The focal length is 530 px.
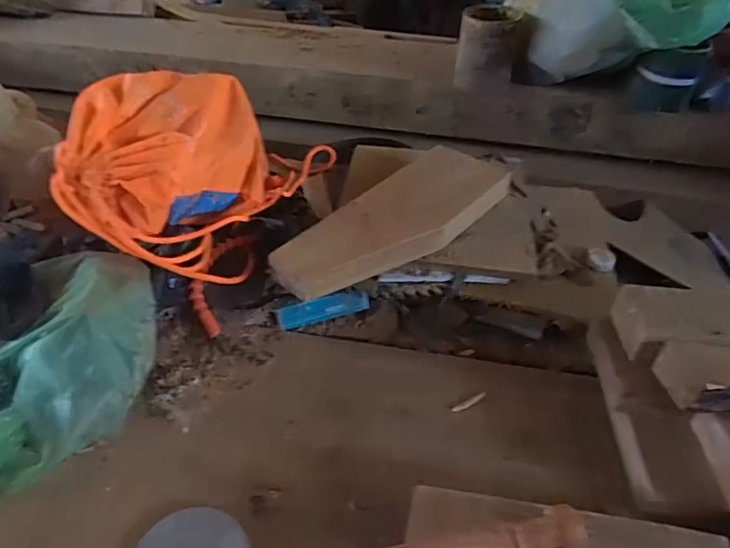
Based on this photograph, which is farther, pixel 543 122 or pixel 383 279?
pixel 543 122

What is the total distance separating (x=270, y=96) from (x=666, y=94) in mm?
752

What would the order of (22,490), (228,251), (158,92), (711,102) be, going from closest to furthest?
(22,490) < (158,92) < (228,251) < (711,102)

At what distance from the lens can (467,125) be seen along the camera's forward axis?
1.072 meters

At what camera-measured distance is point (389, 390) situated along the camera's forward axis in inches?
22.26

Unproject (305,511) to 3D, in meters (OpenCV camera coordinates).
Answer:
(-0.053, 0.208, 0.465)

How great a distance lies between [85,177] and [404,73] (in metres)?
0.756

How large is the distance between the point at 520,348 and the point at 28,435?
528 mm

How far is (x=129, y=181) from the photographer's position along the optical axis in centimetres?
52.1

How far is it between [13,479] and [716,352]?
2.086 feet

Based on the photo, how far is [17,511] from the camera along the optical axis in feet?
1.402

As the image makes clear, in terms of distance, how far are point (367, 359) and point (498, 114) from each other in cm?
68.0

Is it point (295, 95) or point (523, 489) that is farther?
point (295, 95)

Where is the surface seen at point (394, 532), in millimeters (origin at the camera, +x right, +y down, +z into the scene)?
(24, 216, 448)

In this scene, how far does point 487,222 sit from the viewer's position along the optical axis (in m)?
0.676

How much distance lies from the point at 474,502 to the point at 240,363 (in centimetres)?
28.5

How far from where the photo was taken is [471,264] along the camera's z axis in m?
0.636

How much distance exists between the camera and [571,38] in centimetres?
89.7

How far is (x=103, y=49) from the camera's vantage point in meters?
1.160

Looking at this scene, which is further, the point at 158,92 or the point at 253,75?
the point at 253,75

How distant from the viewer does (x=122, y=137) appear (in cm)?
54.3

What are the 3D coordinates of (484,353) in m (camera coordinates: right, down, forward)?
(0.143, 0.096, 0.648)

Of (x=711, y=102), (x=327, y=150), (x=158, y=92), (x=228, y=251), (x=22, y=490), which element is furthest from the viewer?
(x=711, y=102)
